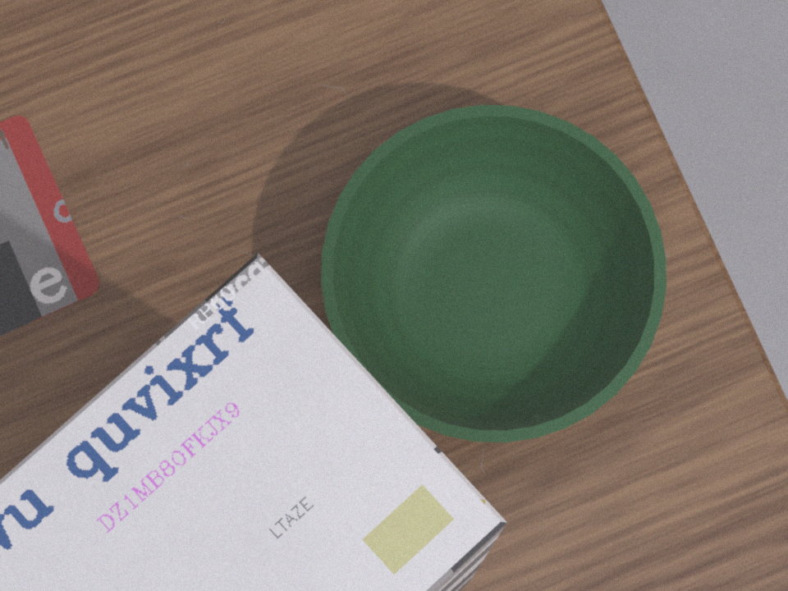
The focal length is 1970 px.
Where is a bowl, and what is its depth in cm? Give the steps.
Location: (495, 272)
Opposite edges: (382, 144), (613, 395)
Size in the image = √((613 - 382)² + (395 - 144)²) = 341 px
True size ≈ 8.6 cm
Distance from the camera = focal length · true size / size in the image = 1970 · 8.6 / 341 = 49.7 cm
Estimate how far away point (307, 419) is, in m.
0.330
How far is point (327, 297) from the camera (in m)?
0.491
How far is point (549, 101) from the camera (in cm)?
53.1
